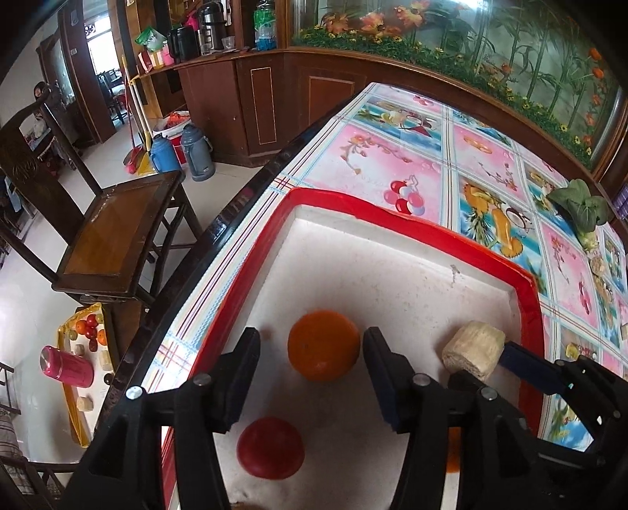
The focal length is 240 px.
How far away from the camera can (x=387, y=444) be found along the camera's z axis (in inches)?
3.96

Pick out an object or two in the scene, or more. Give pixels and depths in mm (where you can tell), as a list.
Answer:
- wooden chair (114,235): 496 mm
- pink cup (67,367)
- leafy green vegetable (581,208)
- red fruit (271,447): 81 mm

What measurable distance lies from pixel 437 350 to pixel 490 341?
37 millimetres

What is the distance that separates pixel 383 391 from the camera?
7.8cm

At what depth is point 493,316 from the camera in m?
0.139

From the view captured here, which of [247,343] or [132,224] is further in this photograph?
[132,224]

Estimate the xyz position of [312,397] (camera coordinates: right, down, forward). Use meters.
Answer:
(0.001, 0.067, 0.114)

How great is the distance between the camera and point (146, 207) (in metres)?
0.544

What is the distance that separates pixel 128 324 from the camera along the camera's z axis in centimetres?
39.8

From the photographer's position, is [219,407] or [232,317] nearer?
[219,407]

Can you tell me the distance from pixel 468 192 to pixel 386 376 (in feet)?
0.756

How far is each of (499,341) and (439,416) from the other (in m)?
0.077

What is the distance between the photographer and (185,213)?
735 mm

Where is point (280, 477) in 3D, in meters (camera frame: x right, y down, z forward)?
(-0.013, 0.092, 0.077)

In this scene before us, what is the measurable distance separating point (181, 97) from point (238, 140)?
792 millimetres

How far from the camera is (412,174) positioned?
21.4cm

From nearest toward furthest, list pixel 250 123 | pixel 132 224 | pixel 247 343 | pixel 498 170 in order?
pixel 247 343
pixel 498 170
pixel 132 224
pixel 250 123

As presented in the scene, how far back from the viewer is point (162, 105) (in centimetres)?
117.6
